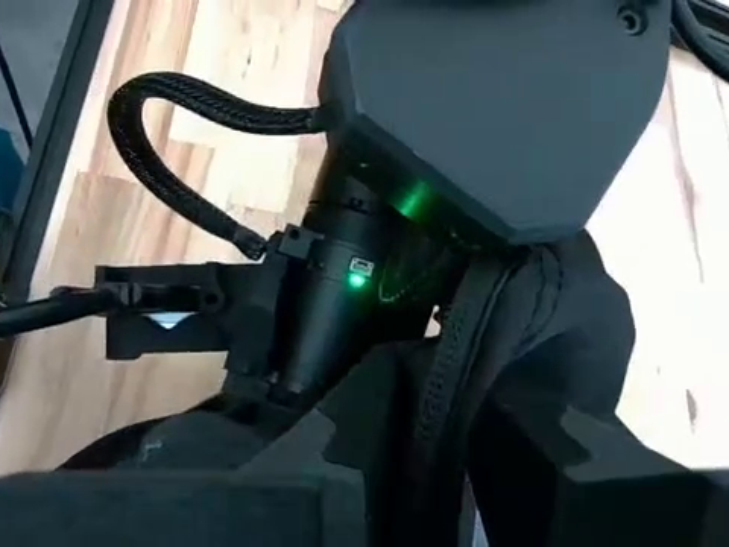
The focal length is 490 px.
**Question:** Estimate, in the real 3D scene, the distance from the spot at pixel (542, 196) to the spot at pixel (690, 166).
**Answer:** Roughly 53.2 centimetres.

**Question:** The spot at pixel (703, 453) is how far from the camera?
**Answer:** The spot at pixel (703, 453) sits about 40.4 centimetres away.

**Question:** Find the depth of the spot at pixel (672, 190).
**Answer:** 49.3 centimetres.

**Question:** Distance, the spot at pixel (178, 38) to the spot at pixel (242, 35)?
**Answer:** They're about 4.7 centimetres apart.

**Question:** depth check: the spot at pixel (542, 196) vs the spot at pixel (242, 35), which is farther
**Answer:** The spot at pixel (242, 35) is farther.

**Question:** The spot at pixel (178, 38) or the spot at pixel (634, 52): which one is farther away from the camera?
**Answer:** The more distant is the spot at pixel (178, 38).

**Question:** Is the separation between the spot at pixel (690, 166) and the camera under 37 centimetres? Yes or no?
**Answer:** no

